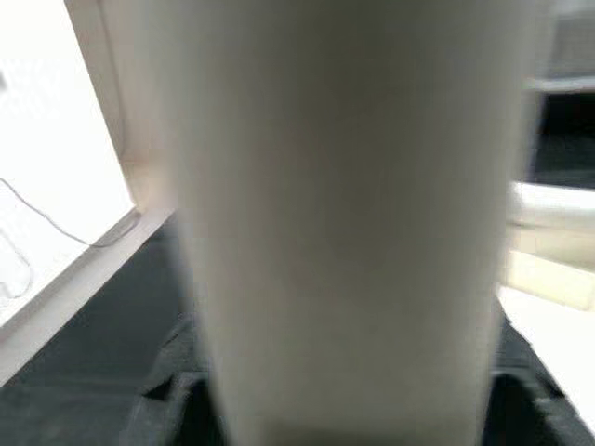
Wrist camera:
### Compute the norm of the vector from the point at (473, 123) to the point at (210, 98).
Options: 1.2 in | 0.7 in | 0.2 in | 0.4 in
1.2 in

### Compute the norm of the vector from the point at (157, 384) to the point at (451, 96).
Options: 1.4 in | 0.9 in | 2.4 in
2.4 in

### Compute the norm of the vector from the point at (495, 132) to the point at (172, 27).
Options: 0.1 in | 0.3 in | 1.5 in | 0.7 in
1.5 in

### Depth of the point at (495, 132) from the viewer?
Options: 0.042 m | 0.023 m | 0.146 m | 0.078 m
0.042 m

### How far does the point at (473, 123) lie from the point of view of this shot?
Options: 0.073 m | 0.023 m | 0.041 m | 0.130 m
0.041 m

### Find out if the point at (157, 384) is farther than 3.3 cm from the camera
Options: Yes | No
Yes

